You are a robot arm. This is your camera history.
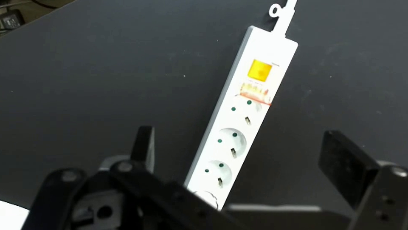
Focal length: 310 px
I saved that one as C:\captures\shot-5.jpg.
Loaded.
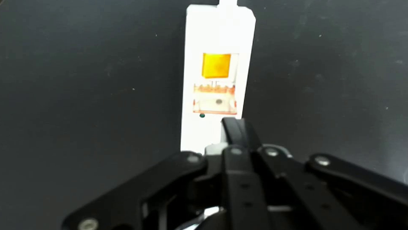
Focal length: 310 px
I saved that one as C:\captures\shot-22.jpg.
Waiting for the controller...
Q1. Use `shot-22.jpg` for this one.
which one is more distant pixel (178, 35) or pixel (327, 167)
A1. Pixel (178, 35)

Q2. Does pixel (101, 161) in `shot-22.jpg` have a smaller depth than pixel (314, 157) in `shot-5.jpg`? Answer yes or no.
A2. Yes

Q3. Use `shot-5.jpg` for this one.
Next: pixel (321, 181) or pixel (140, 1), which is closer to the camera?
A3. Pixel (140, 1)

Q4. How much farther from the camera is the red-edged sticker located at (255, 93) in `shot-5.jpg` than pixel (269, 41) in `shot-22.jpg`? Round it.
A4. 7cm

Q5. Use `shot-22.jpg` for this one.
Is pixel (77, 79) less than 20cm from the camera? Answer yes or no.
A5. No

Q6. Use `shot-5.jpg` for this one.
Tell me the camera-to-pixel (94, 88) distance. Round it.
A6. 37cm

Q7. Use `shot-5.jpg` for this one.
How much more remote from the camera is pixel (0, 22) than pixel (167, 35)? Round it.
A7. 70cm

